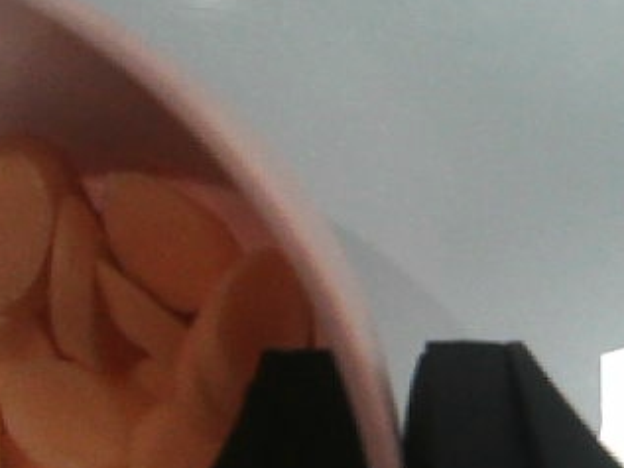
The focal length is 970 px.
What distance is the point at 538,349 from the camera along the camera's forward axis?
0.567 feet

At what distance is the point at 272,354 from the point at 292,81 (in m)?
0.075

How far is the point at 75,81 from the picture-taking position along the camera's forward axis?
0.473 ft

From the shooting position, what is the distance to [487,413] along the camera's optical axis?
0.101m

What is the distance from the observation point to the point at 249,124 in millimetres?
173

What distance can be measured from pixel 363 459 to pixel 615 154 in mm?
92

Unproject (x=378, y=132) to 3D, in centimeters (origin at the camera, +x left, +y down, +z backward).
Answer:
(-1.2, -1.8, -17.0)

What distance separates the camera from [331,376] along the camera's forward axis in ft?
0.340

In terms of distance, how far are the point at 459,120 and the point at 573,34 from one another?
0.024 meters

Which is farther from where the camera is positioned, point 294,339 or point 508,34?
point 508,34

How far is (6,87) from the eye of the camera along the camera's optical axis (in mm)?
145

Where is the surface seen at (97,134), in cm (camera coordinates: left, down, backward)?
(3.3, -1.6, -15.3)

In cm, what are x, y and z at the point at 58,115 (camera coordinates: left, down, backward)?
(3.9, -1.8, -15.0)

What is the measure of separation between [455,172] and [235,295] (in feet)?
0.161

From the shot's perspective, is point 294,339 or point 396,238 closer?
point 294,339

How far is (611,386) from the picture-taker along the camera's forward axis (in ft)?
0.562

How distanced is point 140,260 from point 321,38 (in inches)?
1.97

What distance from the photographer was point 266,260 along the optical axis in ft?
0.461

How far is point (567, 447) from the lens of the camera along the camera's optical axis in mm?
90

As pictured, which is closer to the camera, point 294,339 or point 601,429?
point 294,339

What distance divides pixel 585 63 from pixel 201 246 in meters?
0.071
